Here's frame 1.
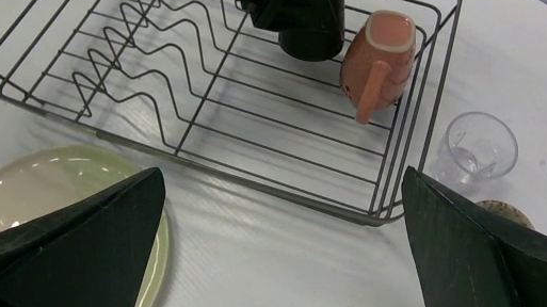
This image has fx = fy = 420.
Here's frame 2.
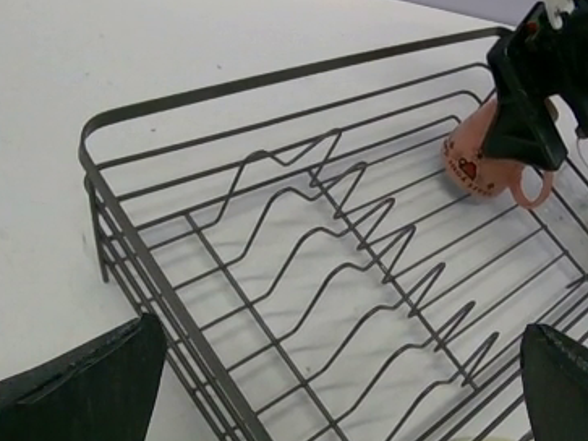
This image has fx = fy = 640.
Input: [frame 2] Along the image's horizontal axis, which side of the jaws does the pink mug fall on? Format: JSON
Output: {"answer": "right"}
